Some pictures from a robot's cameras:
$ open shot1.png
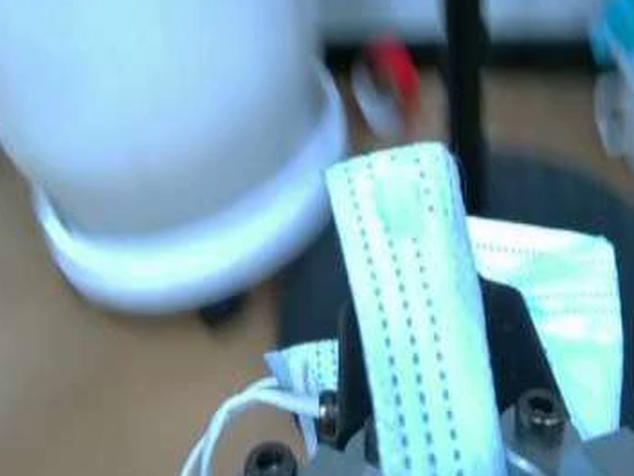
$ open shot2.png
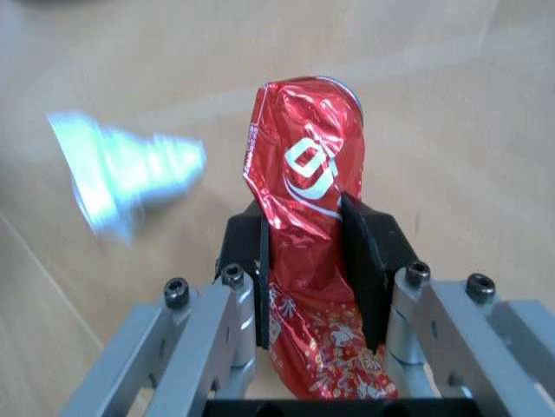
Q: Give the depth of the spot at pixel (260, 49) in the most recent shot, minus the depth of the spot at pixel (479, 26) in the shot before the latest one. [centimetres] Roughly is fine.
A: -15
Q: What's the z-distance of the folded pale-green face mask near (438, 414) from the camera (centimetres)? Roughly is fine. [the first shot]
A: 10
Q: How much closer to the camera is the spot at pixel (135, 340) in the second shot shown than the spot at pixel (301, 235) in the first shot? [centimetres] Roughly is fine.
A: 62
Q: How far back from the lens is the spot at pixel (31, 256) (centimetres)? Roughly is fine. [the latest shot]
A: 29
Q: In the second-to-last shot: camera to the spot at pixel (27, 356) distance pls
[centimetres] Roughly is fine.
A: 75
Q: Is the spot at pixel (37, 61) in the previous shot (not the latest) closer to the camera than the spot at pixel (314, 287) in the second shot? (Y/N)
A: N
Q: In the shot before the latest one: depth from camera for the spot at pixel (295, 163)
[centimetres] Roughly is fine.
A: 68
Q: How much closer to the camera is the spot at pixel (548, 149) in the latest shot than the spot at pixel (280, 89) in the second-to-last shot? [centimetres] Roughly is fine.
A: 34
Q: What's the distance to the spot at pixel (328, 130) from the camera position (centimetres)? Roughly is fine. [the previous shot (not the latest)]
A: 72
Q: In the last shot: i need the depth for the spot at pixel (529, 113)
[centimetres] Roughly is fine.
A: 30
